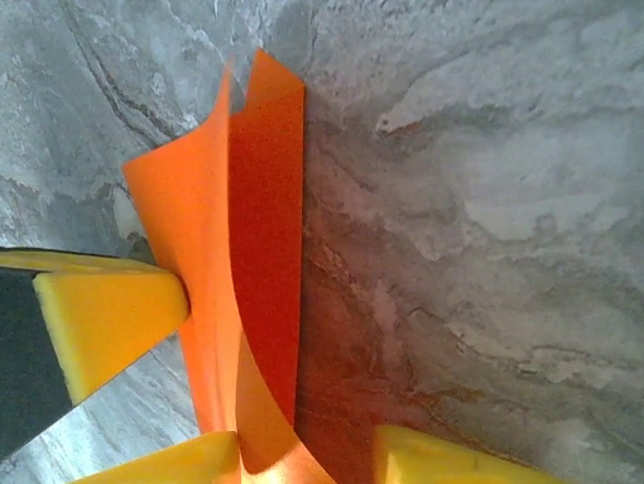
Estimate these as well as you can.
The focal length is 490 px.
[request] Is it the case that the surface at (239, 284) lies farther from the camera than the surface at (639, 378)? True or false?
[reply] true
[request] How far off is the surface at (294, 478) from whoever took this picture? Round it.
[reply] about 4 in
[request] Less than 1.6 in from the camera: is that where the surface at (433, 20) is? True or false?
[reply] false
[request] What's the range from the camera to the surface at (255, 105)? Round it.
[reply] about 4 in
